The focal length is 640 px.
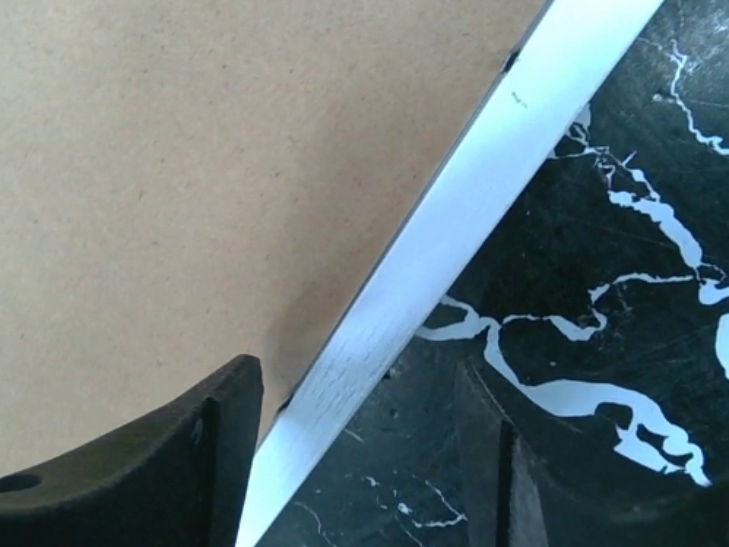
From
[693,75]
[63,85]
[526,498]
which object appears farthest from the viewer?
[63,85]

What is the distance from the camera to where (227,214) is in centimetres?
14.5

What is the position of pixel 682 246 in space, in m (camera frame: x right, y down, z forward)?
(0.069, -0.006, 0.135)

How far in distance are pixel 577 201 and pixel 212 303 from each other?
0.293 feet

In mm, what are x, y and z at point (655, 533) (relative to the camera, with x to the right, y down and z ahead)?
(21, 19, 44)

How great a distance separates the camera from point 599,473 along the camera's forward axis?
0.252ft

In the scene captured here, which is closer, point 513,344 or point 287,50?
point 287,50

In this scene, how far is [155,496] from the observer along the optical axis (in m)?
0.077

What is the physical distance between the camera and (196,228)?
0.489 ft

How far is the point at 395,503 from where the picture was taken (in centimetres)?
18.9

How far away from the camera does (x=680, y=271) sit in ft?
0.451

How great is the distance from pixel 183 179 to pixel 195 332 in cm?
4.1

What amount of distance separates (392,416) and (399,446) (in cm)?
1.1

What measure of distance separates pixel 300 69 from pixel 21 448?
0.505ft

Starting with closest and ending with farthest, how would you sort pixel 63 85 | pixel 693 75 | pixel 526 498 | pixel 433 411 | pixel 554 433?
pixel 526 498 → pixel 554 433 → pixel 693 75 → pixel 63 85 → pixel 433 411

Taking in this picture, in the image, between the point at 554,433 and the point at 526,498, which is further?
the point at 554,433

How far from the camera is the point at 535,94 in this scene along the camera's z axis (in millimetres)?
119

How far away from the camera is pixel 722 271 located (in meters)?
0.135

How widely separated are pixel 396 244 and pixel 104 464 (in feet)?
0.248

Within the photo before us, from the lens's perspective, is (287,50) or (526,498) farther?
(287,50)

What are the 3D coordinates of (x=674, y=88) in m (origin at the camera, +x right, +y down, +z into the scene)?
(0.060, -0.036, 0.122)

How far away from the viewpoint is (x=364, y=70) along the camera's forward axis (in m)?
0.124

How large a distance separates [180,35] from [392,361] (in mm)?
85
